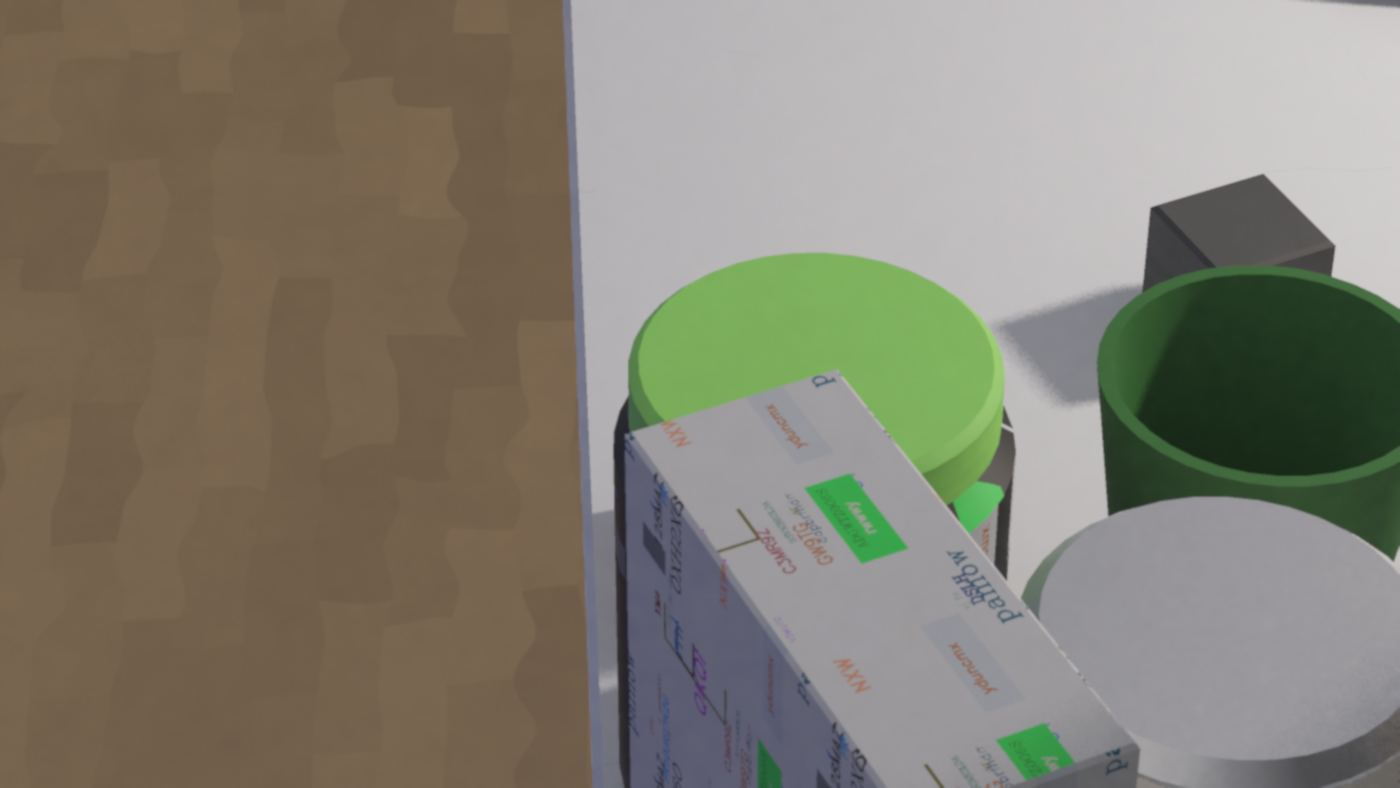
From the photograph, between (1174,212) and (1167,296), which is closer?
(1167,296)

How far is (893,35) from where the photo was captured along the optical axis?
0.97 metres

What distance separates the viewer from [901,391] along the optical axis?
0.69m

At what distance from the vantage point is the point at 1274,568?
65.2cm

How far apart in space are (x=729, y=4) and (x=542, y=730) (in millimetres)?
861

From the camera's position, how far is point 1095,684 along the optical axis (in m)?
0.63

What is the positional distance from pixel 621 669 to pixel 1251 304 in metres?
0.15

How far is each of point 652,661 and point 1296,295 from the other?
210 mm

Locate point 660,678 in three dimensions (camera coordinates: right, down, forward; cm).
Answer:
(-0.6, 4.6, 60.7)

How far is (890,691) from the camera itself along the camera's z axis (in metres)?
0.54

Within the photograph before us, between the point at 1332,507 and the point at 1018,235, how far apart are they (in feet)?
0.68

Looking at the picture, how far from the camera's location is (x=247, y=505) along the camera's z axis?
1.93 meters

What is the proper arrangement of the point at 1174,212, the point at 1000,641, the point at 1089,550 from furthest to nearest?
1. the point at 1174,212
2. the point at 1089,550
3. the point at 1000,641

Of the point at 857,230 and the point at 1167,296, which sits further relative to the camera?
the point at 857,230

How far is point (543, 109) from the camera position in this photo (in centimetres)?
219.9

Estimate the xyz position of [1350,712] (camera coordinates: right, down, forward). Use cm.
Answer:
(10.9, 5.3, 62.5)

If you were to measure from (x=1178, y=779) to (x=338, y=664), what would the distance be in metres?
1.25

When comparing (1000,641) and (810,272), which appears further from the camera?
(810,272)

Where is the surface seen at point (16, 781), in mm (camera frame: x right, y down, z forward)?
(-324, 184, 1775)

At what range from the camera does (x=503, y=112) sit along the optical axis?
2.20 meters

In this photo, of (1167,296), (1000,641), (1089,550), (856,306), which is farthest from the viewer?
(1167,296)

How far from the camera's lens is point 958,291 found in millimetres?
891

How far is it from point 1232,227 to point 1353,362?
0.337 ft
